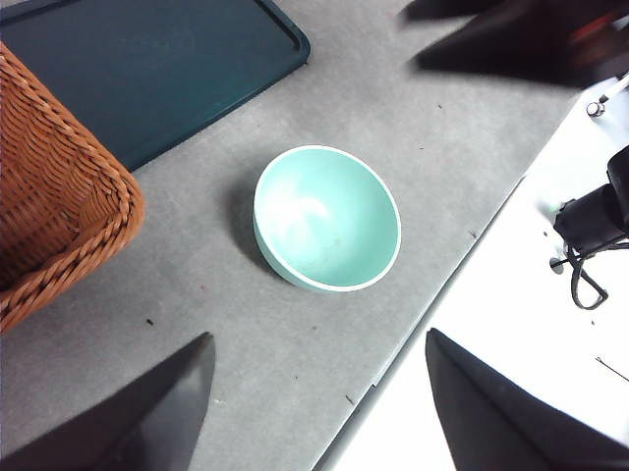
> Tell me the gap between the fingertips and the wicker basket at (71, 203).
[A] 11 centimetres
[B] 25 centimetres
[B] 25 centimetres
